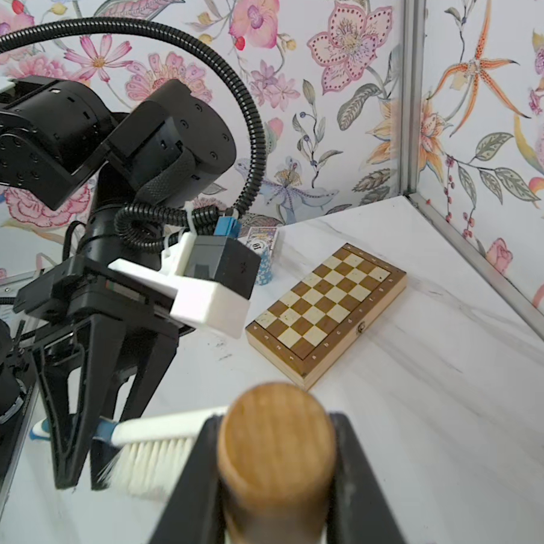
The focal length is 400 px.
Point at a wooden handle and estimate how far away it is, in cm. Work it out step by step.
Pixel: (275, 444)
Opposite edges: (225, 485), (330, 485)
Apparent size = 330 - 225 = 105 px
True size ≈ 1.8 cm
Distance = focal length × true size / apparent size = 400 × 1.8 / 105 = 6.9 cm
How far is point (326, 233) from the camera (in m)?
0.81
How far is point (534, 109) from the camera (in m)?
0.55
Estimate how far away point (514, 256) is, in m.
0.64
